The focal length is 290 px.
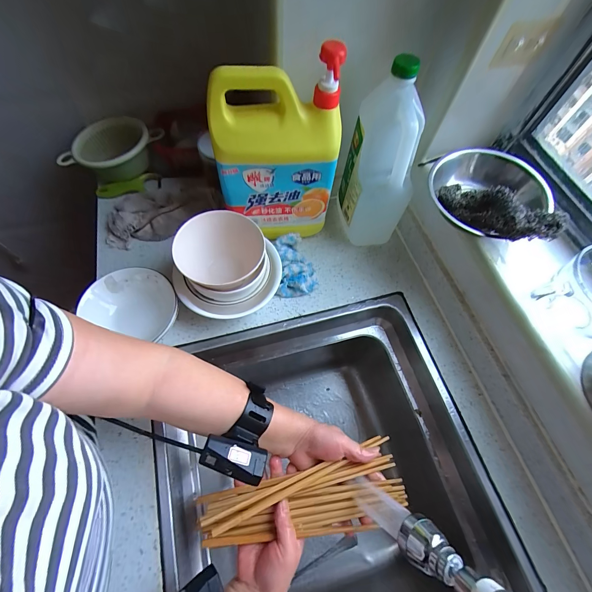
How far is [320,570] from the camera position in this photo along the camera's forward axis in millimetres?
534

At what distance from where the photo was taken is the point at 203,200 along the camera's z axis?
21.82 inches

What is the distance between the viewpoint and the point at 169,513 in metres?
0.371

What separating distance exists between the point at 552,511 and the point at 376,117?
1.927ft

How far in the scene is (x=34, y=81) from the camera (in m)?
0.532

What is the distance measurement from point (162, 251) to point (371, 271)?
385 mm

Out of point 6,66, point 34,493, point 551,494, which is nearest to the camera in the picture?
point 34,493

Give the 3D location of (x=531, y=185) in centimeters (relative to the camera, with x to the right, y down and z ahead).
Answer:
(33.2, -15.5, 41.4)

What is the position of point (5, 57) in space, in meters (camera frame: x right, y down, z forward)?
(-0.490, -0.403, 0.495)

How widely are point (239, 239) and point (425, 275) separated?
1.113ft

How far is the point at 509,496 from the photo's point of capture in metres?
0.398

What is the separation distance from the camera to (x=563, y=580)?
0.363 metres

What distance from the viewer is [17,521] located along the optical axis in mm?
166

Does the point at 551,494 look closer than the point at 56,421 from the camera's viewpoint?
No

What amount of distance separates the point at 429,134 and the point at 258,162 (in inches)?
11.60

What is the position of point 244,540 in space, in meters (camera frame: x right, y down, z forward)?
(-0.058, 0.280, 0.336)

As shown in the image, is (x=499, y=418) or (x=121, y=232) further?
(x=121, y=232)

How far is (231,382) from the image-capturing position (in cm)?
35.0

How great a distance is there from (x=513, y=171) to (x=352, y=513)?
1.681 ft

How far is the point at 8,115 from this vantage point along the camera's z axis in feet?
1.899

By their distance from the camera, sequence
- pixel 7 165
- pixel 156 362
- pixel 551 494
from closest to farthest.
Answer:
pixel 156 362 < pixel 551 494 < pixel 7 165

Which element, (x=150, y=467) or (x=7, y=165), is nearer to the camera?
(x=150, y=467)

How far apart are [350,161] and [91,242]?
0.785m
